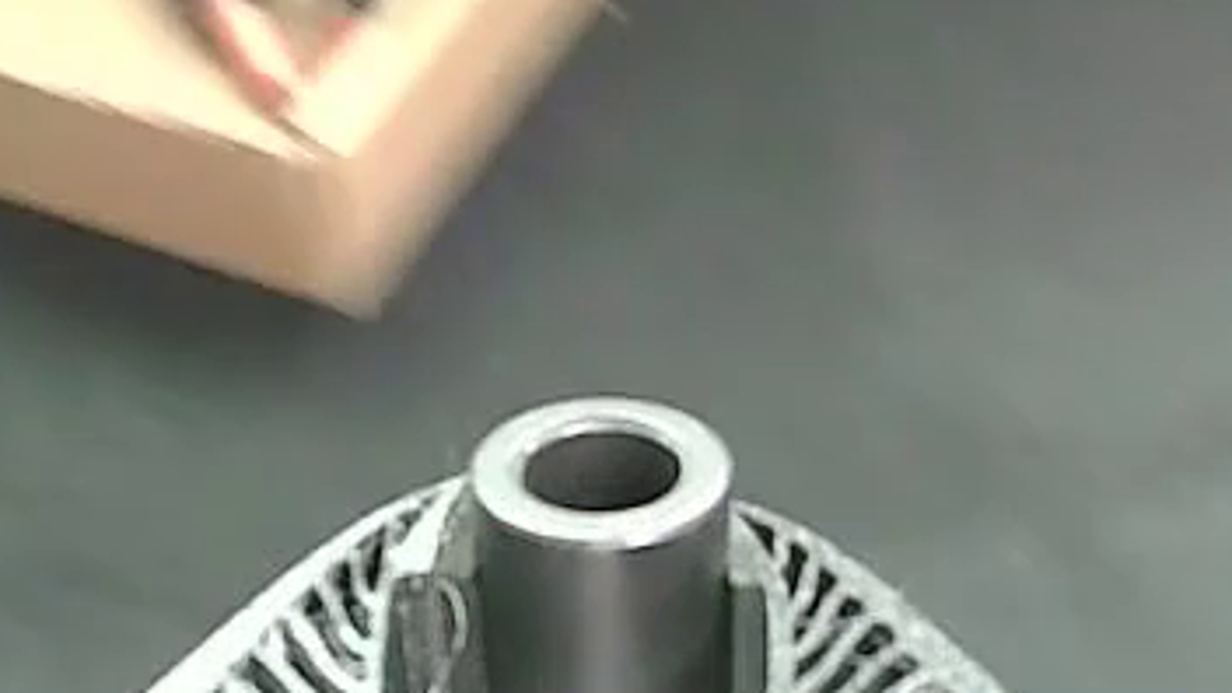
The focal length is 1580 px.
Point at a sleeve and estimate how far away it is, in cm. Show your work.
Position in the image: (600, 684)
Edge pixels: (484, 656), (729, 656)
Apparent span = 729 - 484 = 245 px
Real span ~ 1.9 cm
Distance from the camera = focal length * real span / apparent span = 1580 * 1.9 / 245 = 12.3 cm
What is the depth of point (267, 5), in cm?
33.3
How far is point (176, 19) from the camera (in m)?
0.335
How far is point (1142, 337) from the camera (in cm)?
28.1
